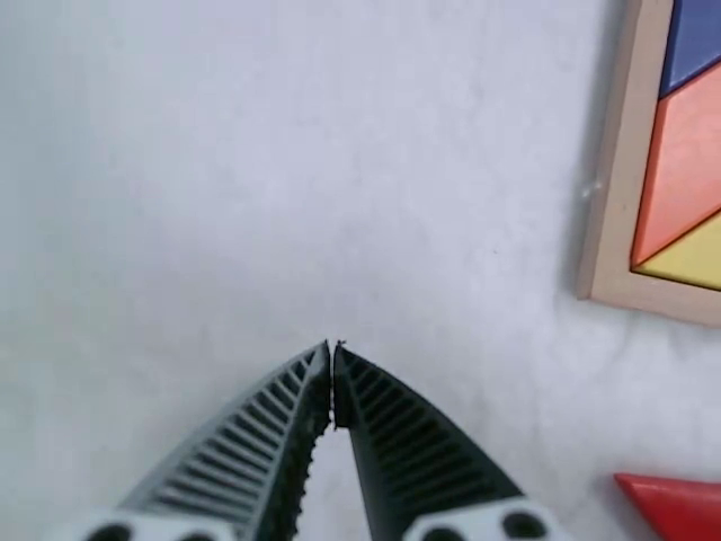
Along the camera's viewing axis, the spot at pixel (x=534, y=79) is 6.0 inches out.
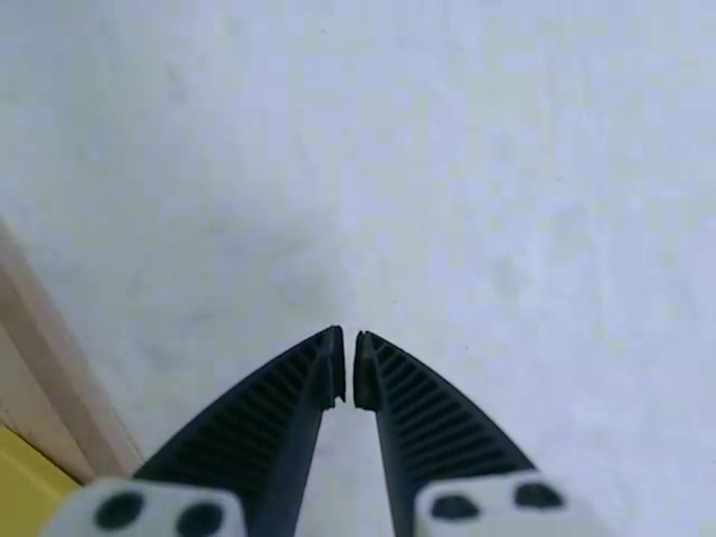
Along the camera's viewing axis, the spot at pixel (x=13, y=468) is 6.2 inches out.
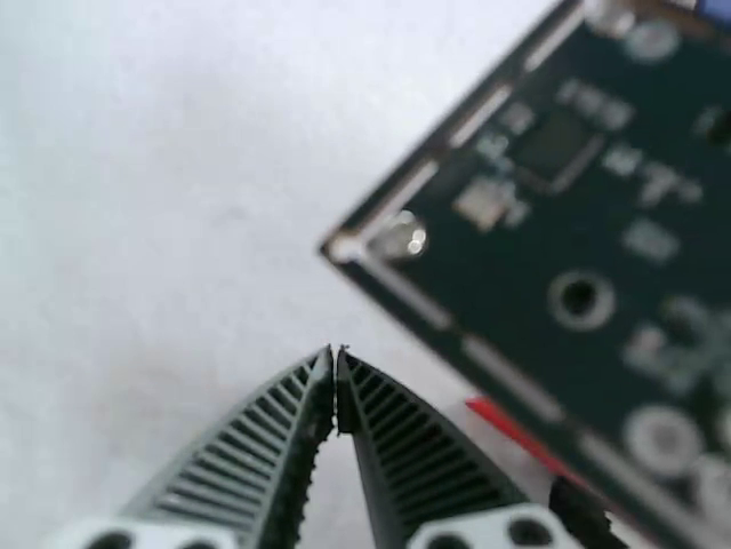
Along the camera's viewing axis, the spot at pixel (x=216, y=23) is 6.1 inches out.
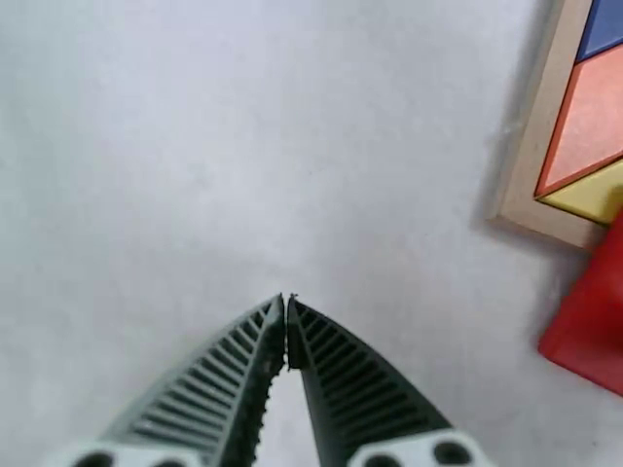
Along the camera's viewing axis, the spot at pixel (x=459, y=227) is 6.0 inches out.
